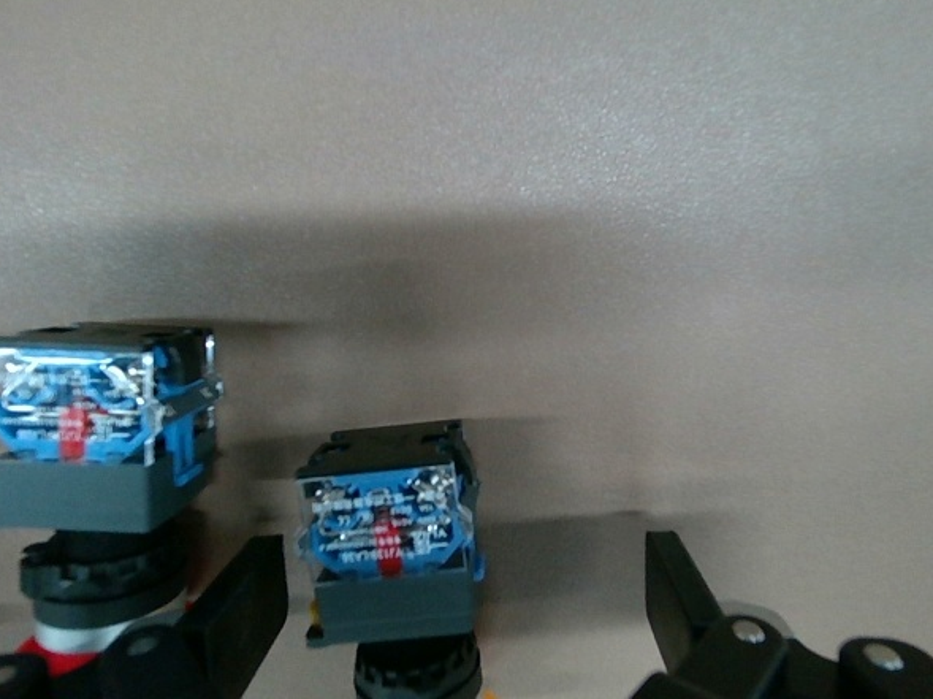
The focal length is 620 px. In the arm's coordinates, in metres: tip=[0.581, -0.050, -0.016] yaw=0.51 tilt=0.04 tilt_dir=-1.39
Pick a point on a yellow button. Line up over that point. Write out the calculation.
Yellow button: at (385, 534)
Going straight down, the gripper lands at: (465, 544)
Error right in the image: about -0.014 m
Error up in the image: about 0.020 m
Image right, in the arm's axes = (cos(yaw), sin(yaw)) = (cos(0.51), sin(0.51)) = (0.873, 0.488)
Image up, in the arm's axes = (-sin(yaw), cos(yaw)) = (-0.488, 0.873)
Move = error right * image right + error up * image up = -0.014 * (0.873, 0.488) + 0.020 * (-0.488, 0.873) = (-0.022, 0.011) m
Goal = tip + move = (0.581, -0.050) + (-0.022, 0.011) = (0.559, -0.039) m
Distance to move = sqrt((-0.022)^2 + 0.011^2) = 0.025 m
Lined up before the move (within 0.02 m)? 0.025 >= 0.02, so no
